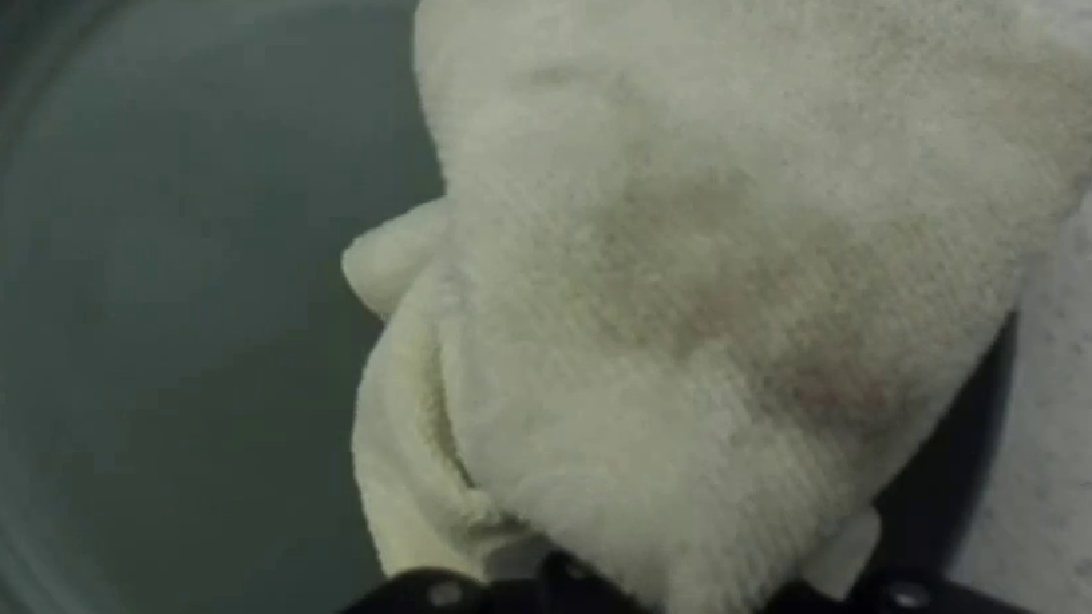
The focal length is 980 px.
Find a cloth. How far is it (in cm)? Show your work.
Position in the image: (768, 109)
Edges: (445, 181), (989, 342)
Apparent span = √((989 - 445)² + (342 - 181)²) = 567 px
Physical span ≈ 7.6 cm
Depth = focal length · physical span / apparent span = 980 · 7.6 / 567 = 13.1 cm
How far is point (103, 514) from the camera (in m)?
0.24
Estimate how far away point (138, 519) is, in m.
0.24
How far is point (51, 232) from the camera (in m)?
0.23
